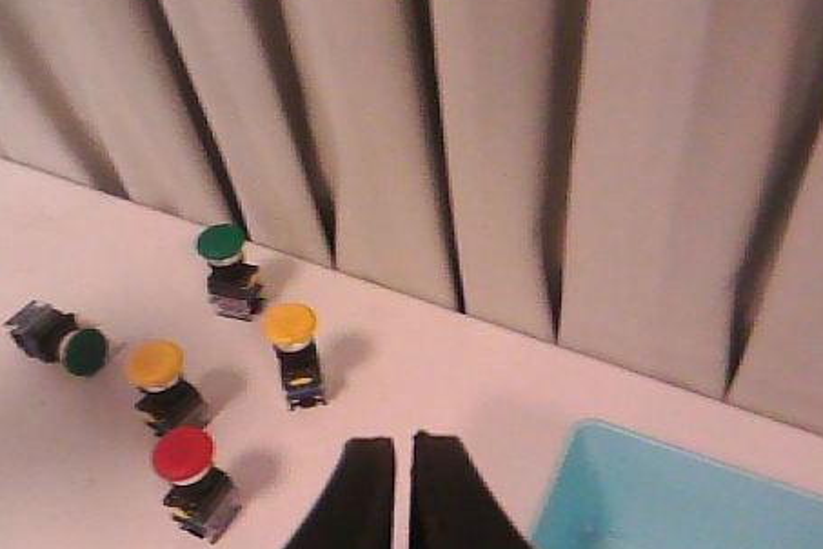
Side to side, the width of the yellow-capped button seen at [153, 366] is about 39 millimeters.
